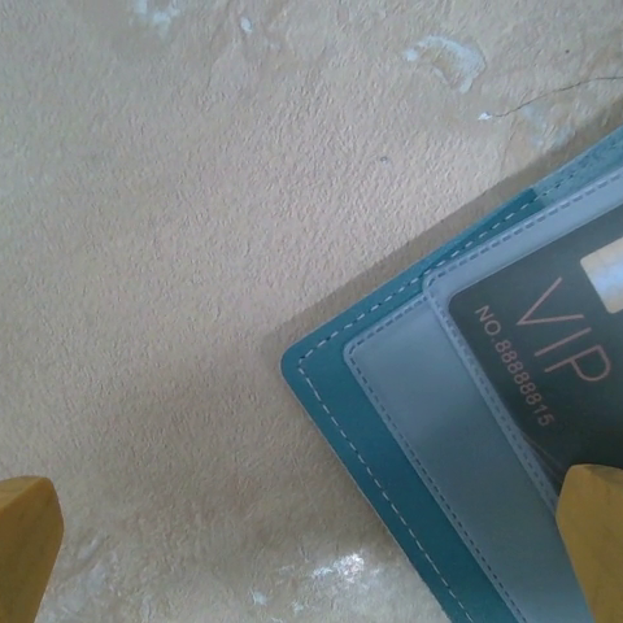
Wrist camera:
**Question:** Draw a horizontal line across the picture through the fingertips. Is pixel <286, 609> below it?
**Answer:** Yes.

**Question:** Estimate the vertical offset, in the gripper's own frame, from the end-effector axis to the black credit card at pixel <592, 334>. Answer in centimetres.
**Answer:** Up by 2.9 cm.

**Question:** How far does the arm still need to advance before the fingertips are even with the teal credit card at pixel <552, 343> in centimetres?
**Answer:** 0.9 cm.

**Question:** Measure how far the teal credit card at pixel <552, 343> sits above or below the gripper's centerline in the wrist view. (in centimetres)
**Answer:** Up by 2.7 cm.

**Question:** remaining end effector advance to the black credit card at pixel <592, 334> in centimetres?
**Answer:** 0.8 cm.

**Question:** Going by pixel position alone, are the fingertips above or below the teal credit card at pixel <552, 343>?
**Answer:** Below.

